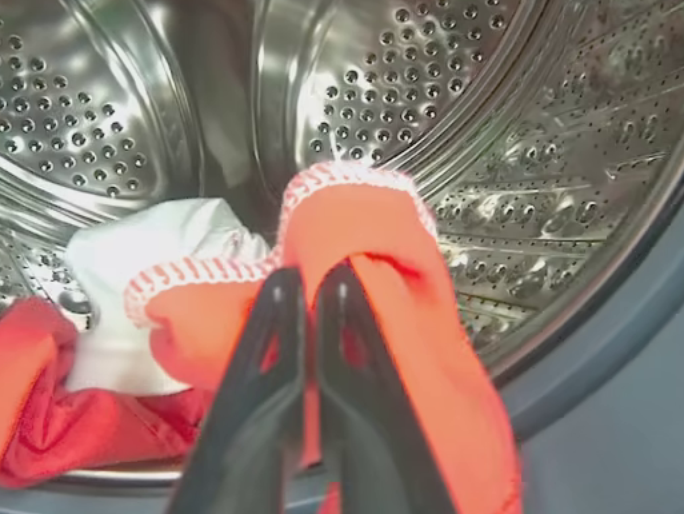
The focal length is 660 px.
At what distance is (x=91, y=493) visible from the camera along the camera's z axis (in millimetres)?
237

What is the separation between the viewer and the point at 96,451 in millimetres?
233

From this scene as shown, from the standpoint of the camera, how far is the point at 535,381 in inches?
8.23

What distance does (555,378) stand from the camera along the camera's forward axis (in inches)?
7.94

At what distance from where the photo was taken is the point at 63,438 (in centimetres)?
22.7

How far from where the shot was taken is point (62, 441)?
0.742 ft

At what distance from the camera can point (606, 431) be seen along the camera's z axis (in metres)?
0.180
